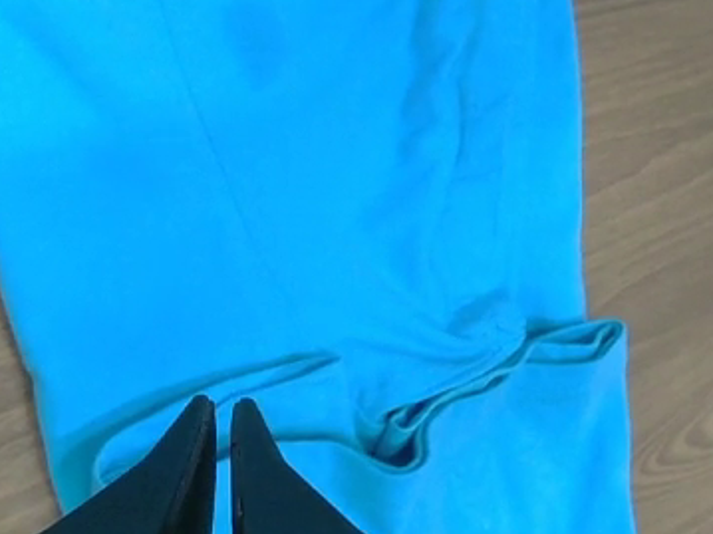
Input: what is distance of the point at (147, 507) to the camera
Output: 8.7 cm
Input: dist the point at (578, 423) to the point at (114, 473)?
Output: 18.2 cm
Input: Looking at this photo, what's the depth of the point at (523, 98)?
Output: 29.3 cm
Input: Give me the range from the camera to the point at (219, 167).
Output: 23.3 cm
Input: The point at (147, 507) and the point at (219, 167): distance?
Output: 15.8 cm
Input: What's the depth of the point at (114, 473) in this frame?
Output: 20.8 cm
